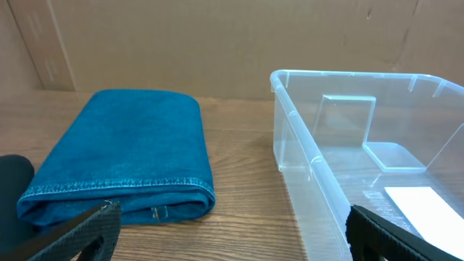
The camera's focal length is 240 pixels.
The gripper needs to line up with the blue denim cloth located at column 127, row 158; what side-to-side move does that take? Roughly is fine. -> left by 13 cm
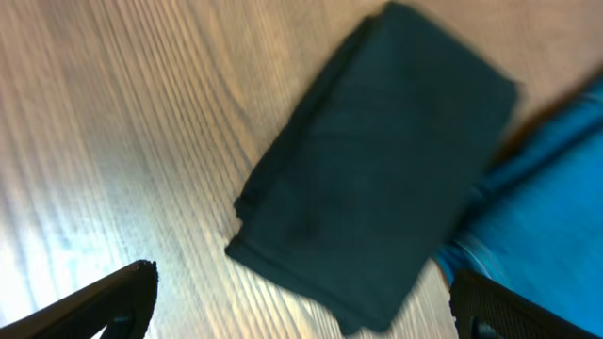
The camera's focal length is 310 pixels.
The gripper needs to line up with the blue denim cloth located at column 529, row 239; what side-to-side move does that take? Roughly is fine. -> right by 17 cm
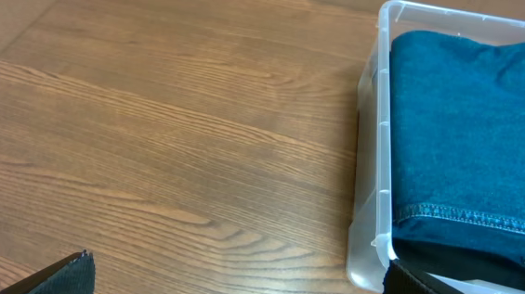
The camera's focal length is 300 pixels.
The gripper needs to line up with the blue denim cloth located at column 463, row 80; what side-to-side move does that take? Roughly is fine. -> right by 27 cm
